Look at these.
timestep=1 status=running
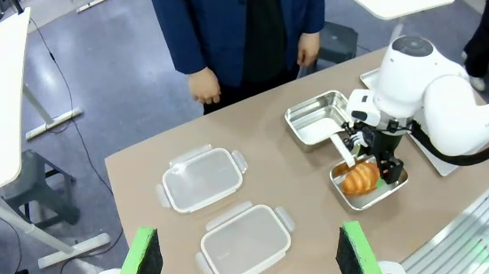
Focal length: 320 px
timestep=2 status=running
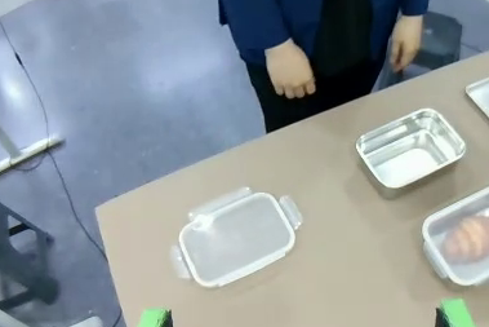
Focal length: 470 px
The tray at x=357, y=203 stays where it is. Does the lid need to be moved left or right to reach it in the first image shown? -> right
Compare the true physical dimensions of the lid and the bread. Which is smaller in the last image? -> the bread
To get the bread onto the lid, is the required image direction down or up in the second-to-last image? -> down
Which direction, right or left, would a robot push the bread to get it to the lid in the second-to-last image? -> left
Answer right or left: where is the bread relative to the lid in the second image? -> right
